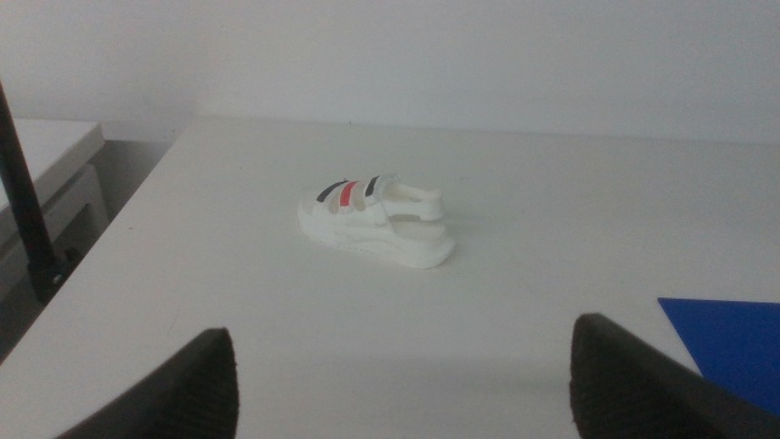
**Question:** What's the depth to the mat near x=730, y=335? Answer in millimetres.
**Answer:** It's roughly 351 millimetres from the lens.

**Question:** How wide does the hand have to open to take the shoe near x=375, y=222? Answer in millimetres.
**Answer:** 61 millimetres

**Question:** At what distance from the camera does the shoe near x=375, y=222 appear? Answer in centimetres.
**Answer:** About 39.7 centimetres.

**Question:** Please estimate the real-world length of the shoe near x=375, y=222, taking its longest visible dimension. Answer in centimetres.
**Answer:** Best guess, 10.6 centimetres.

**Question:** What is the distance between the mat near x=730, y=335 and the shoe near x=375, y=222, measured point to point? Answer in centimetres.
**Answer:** About 24.2 centimetres.

